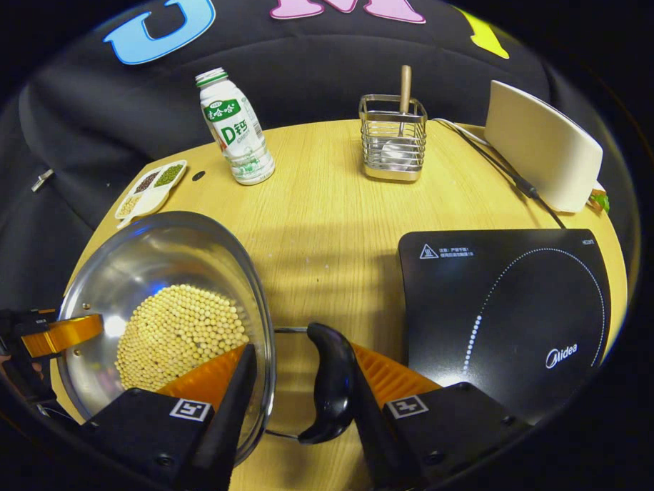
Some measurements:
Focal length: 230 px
From where this photo was taken, how far away is the white bottle seen at x=233, y=128? (in cm) A rough figure will do. Tell me briefly.
That's 23 cm.
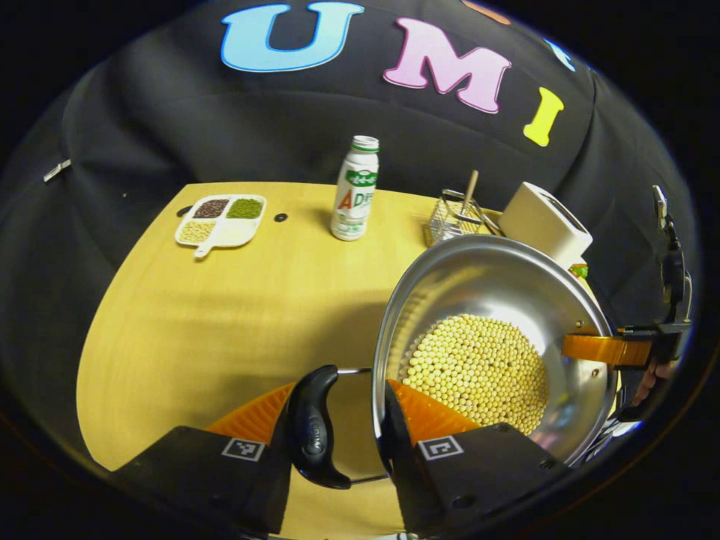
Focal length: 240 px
From where this photo was taken, how far away is the wooden table seen at x=220, y=315? (in cm) A rough figure will do. Tell me briefly.
That's 28 cm.
